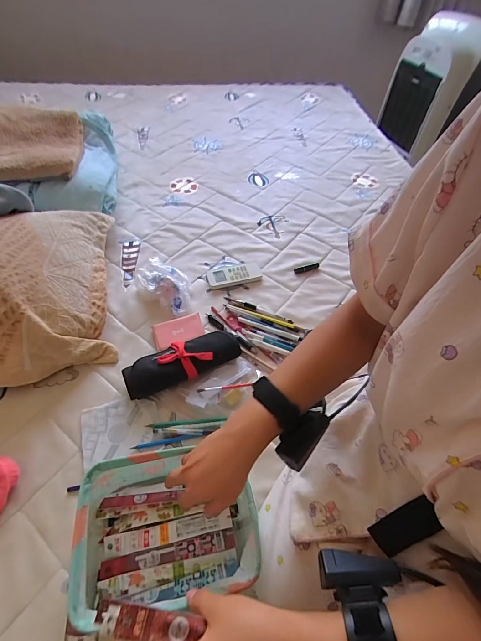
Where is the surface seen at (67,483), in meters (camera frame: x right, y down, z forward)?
(-0.266, 0.251, 0.490)

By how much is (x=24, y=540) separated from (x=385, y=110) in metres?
2.179

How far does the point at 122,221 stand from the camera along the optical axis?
889mm

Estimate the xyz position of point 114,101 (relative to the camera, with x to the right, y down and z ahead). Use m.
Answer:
(-0.544, -0.948, 1.419)

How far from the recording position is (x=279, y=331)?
26.29 inches

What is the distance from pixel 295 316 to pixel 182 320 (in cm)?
24.5

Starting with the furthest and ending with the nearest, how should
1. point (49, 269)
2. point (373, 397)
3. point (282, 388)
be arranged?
point (49, 269) > point (282, 388) > point (373, 397)

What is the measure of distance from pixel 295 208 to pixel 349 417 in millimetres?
724

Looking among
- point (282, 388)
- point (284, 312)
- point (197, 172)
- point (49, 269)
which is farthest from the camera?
point (197, 172)

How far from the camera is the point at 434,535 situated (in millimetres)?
306

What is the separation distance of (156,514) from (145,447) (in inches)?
4.13

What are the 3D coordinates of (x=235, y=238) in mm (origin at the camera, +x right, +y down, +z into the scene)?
(-14, -220, 863)

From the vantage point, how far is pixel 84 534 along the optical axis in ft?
1.144

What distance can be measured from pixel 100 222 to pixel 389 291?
71.7 centimetres

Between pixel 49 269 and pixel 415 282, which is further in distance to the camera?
pixel 49 269

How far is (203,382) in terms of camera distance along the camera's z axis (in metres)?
0.578

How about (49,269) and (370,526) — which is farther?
(49,269)

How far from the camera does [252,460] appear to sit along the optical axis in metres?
0.345

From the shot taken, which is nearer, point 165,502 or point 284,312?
point 165,502

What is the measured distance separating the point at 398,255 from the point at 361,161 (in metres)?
1.100

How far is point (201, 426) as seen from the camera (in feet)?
1.787

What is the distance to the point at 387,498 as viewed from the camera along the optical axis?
1.132 ft

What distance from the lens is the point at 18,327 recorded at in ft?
1.754
